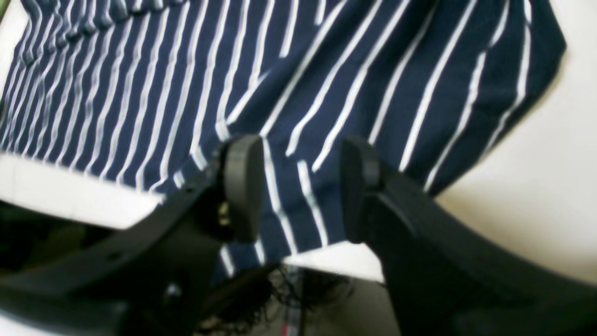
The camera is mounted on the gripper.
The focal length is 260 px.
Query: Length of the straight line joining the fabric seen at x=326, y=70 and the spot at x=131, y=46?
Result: 23.0 centimeters
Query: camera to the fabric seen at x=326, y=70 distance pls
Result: 21.1 centimeters
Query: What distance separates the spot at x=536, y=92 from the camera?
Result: 17.0 centimeters
